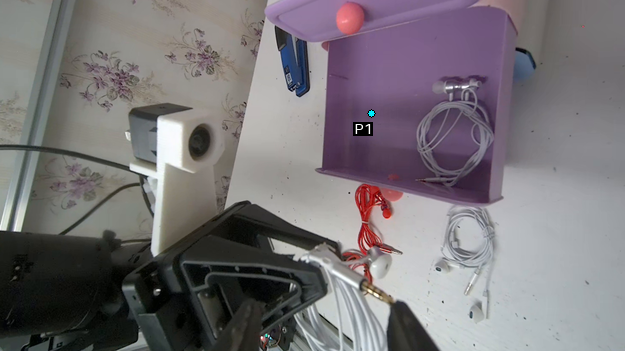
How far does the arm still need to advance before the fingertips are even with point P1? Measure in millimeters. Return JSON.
{"value_mm": 279}

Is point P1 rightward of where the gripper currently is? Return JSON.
{"value": true}

